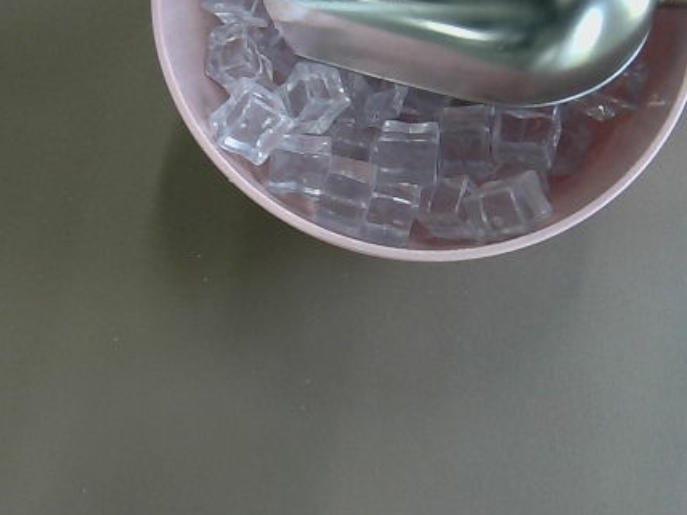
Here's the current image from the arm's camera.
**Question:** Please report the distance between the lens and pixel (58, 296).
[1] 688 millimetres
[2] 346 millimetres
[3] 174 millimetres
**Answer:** [2] 346 millimetres

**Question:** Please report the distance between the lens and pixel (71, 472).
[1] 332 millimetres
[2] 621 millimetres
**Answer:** [1] 332 millimetres

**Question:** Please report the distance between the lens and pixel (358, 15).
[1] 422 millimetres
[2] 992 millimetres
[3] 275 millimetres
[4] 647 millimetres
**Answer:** [3] 275 millimetres

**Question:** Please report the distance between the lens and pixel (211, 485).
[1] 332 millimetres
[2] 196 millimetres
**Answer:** [1] 332 millimetres

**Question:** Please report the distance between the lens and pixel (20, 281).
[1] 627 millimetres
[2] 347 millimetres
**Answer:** [2] 347 millimetres

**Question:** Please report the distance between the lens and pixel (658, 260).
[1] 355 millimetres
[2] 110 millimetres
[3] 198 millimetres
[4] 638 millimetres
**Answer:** [1] 355 millimetres

